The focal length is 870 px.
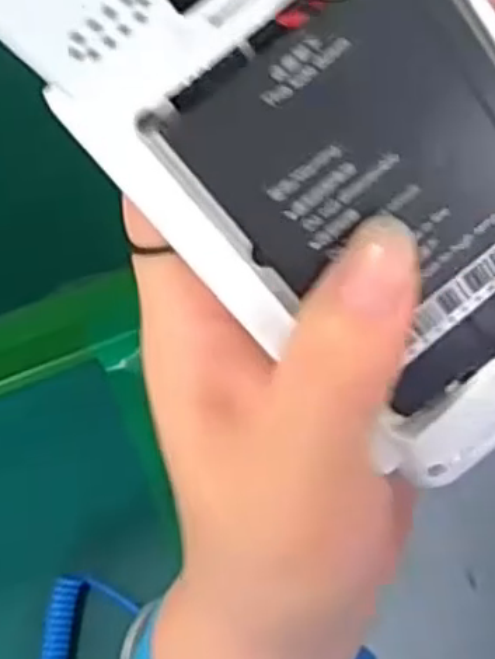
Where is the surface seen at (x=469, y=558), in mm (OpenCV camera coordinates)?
(99, 98, 404)

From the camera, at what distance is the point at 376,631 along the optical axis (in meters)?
0.401

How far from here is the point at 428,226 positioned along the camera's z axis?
0.572 feet

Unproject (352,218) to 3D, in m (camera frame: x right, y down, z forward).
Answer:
(0.021, -0.022, 0.170)

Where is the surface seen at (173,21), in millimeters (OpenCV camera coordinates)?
(-13, -52, 141)

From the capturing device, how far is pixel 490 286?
18.3 cm

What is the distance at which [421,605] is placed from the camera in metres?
0.402

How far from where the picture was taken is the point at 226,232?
0.169m

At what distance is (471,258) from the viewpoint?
17.8cm

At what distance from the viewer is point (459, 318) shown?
18.5 centimetres

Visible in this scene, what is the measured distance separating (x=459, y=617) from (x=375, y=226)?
27.9cm

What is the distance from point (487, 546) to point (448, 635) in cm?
4.0

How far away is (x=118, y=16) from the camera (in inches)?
5.35

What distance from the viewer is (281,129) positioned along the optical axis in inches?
7.53
